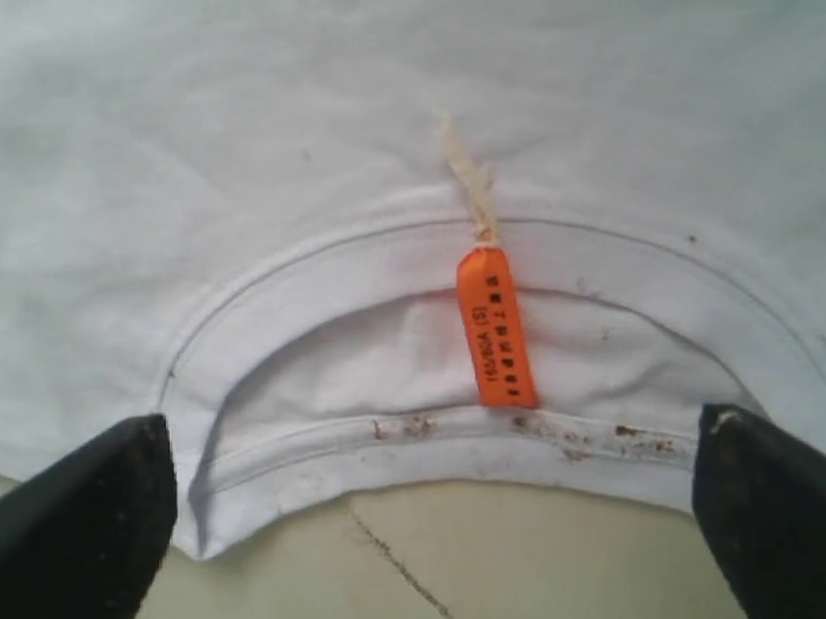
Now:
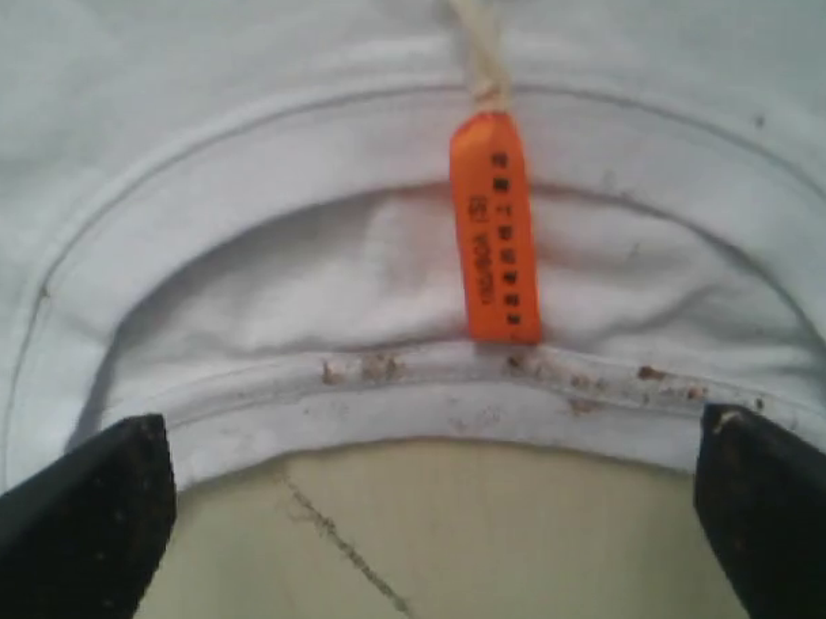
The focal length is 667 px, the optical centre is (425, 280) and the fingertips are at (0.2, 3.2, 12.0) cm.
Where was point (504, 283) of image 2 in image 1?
[504, 366]
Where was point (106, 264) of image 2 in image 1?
[215, 352]
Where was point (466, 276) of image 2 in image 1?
[475, 362]
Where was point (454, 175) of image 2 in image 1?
[460, 293]
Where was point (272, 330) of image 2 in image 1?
[336, 399]
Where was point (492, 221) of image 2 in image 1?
[491, 323]
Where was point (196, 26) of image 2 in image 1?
[275, 183]
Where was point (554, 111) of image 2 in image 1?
[537, 235]
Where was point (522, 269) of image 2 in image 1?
[517, 356]
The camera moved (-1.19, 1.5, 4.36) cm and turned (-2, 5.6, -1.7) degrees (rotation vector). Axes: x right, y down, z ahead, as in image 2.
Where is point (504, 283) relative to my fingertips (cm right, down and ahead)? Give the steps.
In image 1: (504, 366)
Lens distortion: small
Without the rotation = (504, 366) rotated by (2, -5.6, 1.7) degrees = (436, 343)
Shift in x = 436 − 504 = -68 px
Pixels from centre = 436 − 425 = 11 px
Depth = (focal length × move right − pixels from centre × move ahead) ÷ shift = (667 × (-1.19) − 11 × 4.36) ÷ (-68) = (-793.73 − 47.96) ÷ (-68) = -841.69 ÷ (-68) = 12.4 cm
Right of the camera = (x − centre x) × depth ÷ focal length = (504 − 425) × 12.4 ÷ 667 = 1.5 cm
Down from the camera = (y − centre y) × depth ÷ focal length = (283 − 280) × 12.4 ÷ 667 = 0.1 cm
Offset = (right, down, depth) − fingertips = (1.5, 0.1, 12.4) − (0.2, 3.2, 12.0) = (1.3, -3.1, 0.4) cm
Would the fingertips close on that exact spot? no
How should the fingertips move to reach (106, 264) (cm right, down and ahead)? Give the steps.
In image 1: (215, 352)
Lens distortion: small
Without the rotation = (215, 352) rotated by (2, -5.6, 1.7) degrees = (140, 323)
Shift in y = 323 − 264 = 59 px
Pixels from centre = 323 − 280 = 43 px
Depth = (focal length × move down − pixels from centre × move ahead) ÷ shift = (667 × 1.5 − 43 × 4.36) ÷ 59 = (1000.5 − 187.48) ÷ 59 = 813.02 ÷ 59 = 13.8 cm
Right of the camera = (x − centre x) × depth ÷ focal length = (106 − 425) × 13.8 ÷ 667 = -6.6 cm
Down from the camera = (y − centre y) × depth ÷ focal length = (264 − 280) × 13.8 ÷ 667 = -0.3 cm
Offset = (right, down, depth) − fingertips = (-6.6, -0.3, 13.8) − (0.2, 3.2, 12.0) = (-6.8, -3.5, 1.8) cm
Would the fingertips close on that exact spot? no
